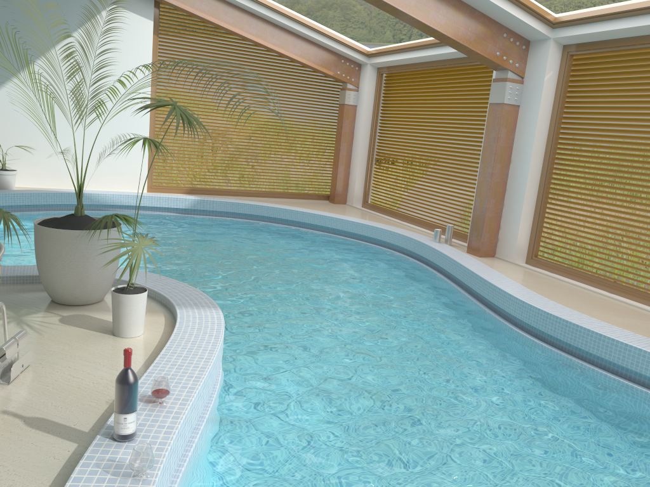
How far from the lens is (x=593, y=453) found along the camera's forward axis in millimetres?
3570

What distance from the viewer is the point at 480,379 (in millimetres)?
4528

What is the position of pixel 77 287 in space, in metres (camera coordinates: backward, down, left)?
(-4.40, 0.34, 1.94)

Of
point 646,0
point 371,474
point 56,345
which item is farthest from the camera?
point 646,0

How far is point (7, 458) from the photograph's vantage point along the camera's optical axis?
2509 millimetres

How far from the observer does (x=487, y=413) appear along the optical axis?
395cm

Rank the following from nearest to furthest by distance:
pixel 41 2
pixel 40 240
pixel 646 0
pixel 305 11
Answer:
pixel 40 240
pixel 646 0
pixel 41 2
pixel 305 11

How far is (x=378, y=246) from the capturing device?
9560mm

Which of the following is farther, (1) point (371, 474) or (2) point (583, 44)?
(2) point (583, 44)

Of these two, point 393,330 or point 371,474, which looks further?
point 393,330

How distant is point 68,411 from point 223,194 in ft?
30.5

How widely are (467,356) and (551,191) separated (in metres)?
11.2

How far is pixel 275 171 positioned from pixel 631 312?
13.7 m

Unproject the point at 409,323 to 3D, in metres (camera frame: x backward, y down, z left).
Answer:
(-5.74, 0.81, -0.86)

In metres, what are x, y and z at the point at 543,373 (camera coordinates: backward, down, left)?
(-4.78, 1.11, -1.86)

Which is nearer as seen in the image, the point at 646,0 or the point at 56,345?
the point at 56,345

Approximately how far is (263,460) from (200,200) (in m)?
8.10

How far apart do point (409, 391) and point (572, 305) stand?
2.82m

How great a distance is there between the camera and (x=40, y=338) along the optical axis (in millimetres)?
3826

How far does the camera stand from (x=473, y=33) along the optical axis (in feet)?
24.0

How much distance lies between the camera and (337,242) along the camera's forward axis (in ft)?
31.4

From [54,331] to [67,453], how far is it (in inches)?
62.3

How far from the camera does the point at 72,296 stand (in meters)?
4.44
